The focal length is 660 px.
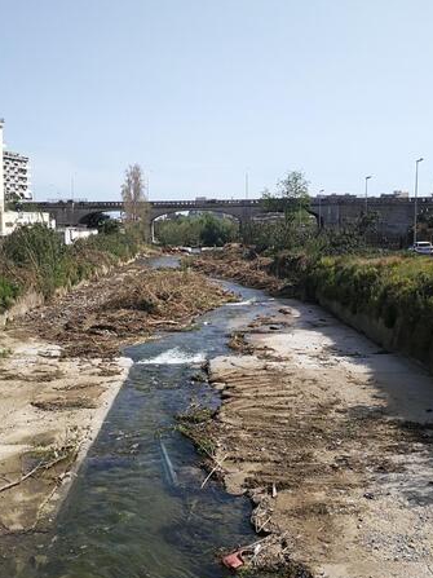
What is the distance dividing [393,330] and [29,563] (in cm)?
2034

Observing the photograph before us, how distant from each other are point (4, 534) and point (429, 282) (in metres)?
19.1

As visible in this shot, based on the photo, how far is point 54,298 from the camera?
41176 millimetres

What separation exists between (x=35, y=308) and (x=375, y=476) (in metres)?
27.3

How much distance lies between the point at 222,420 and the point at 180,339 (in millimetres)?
13987

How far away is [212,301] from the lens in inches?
1738

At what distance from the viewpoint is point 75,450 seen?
14.7 metres

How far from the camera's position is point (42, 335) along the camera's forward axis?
29704 mm

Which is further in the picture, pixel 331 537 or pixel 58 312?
pixel 58 312

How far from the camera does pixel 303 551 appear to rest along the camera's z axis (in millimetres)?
10200

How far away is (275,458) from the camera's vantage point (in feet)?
47.4

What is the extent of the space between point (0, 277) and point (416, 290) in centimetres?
2043

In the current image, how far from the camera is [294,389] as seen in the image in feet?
66.4

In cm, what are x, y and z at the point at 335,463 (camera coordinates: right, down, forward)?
(252, 372, 1411)

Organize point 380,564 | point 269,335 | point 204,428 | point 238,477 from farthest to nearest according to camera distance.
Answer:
point 269,335, point 204,428, point 238,477, point 380,564

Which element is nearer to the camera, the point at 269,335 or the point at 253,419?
the point at 253,419

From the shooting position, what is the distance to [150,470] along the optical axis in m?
14.1

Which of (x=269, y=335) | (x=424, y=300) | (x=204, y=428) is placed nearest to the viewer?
(x=204, y=428)

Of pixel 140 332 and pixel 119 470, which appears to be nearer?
pixel 119 470

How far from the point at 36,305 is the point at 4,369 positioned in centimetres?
1513

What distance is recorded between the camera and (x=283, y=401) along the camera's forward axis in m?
18.9

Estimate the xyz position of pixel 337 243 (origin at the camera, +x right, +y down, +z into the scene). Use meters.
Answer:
(9.94, -3.68, 54.87)

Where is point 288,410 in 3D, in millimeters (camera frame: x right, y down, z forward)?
(1965, 3317, 18057)
